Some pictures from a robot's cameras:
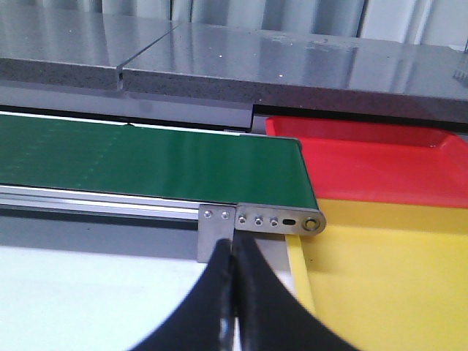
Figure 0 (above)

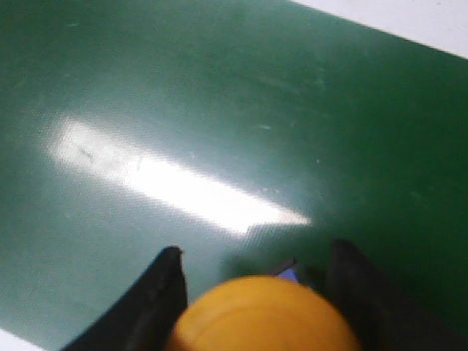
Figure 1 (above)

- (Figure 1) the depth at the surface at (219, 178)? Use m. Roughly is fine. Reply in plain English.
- Around 0.18 m.
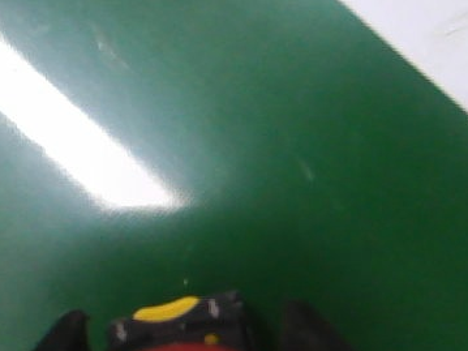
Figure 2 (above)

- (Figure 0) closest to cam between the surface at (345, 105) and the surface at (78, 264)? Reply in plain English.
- Should be the surface at (78, 264).
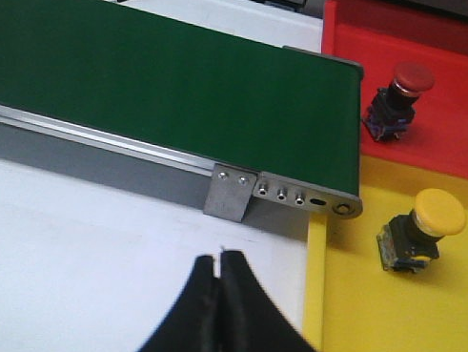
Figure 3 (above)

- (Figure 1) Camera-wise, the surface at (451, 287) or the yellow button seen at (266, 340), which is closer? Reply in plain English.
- The yellow button seen at (266, 340) is closer to the camera.
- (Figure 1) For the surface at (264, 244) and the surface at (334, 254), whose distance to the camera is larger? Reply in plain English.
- The farther one is the surface at (264, 244).
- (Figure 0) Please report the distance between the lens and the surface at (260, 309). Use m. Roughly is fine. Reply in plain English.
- 0.07 m or so.
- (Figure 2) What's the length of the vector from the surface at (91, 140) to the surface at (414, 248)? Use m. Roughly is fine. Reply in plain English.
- Around 0.09 m.
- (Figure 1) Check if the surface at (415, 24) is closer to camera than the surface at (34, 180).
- no
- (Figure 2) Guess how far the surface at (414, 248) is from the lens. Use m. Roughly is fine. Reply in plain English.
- 0.17 m.
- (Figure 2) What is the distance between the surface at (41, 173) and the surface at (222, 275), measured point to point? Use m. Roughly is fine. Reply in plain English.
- It comes to 0.05 m.
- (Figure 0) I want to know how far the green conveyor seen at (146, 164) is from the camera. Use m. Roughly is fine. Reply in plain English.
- 0.37 m.
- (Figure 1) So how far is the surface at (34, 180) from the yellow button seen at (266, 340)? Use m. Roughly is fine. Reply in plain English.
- Straight line: 0.13 m.
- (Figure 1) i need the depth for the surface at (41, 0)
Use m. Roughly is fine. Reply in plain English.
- Looks like 0.20 m.
